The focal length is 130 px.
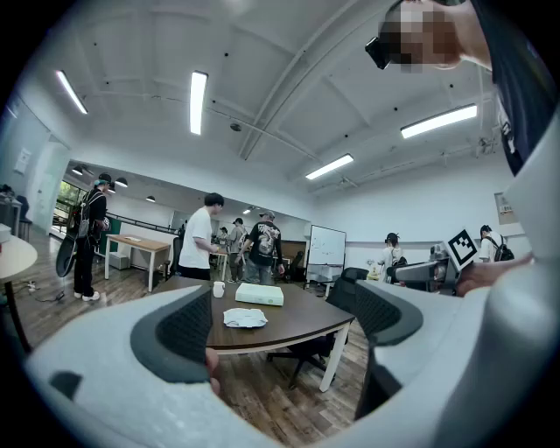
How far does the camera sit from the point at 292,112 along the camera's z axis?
83.20 inches

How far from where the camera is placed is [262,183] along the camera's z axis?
152.66 inches

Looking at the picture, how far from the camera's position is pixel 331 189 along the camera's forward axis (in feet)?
13.684

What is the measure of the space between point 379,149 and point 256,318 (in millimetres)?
3464

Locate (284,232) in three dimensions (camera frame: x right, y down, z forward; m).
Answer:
(0.027, 0.449, 5.663)

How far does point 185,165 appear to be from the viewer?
2.776 meters

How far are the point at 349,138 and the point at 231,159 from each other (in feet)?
10.075

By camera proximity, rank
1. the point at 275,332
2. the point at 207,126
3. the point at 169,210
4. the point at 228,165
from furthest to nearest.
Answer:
1. the point at 169,210
2. the point at 228,165
3. the point at 207,126
4. the point at 275,332

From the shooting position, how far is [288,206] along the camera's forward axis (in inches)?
167.59

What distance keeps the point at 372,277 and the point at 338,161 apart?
2.722 meters

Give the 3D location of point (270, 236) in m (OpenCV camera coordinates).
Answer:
(-0.207, 0.230, 2.031)

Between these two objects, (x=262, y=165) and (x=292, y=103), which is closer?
(x=292, y=103)

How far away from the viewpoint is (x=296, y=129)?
2493mm

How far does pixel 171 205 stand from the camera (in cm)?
469.6

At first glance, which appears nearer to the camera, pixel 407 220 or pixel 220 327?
pixel 220 327

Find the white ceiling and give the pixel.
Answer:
(289,52)

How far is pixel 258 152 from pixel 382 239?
3.826 m
